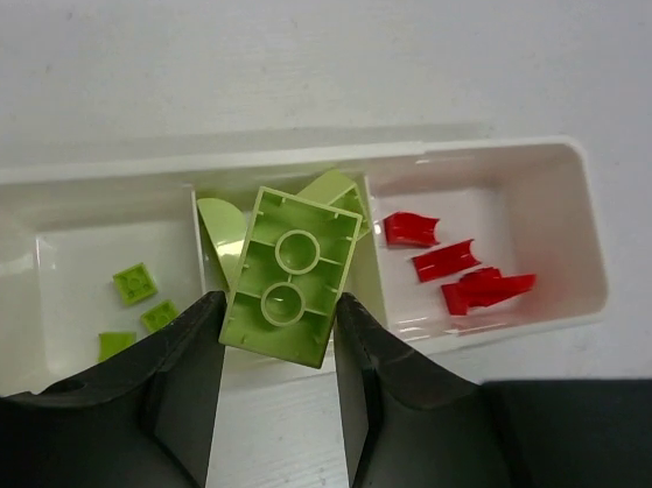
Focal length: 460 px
If you nudge a selection box from the small lime-green lego located at (298,250) to the small lime-green brick located at (113,341) on this image using arrow keys, do you press left or right? -> left
Told to pick the object farther left in the photo, which should the robot choose: the small lime-green lego located at (298,250) or the small green brick located at (134,283)? -> the small green brick
If the camera may only move in a straight line, which of the small green brick located at (134,283) or the small lime-green lego located at (298,250) is the shorter trip to bump? -> the small lime-green lego
Is the small lime-green brick located at (113,341)'s pixel x-coordinate greater than half the image width? -> no
Someone sees this photo directly on a screen. Which half, left or right, should they look at to find the part of the long shallow white plastic tray located at (43,234)? -> left
